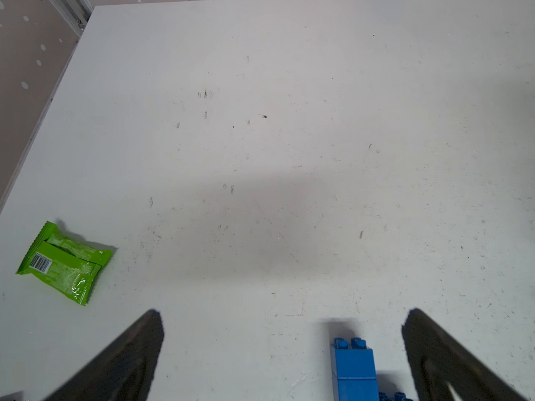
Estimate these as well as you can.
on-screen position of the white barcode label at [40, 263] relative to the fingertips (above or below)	above
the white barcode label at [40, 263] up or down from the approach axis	down
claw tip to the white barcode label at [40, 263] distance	11.9 inches
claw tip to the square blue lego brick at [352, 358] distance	5.9 inches
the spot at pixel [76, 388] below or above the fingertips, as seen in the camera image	below
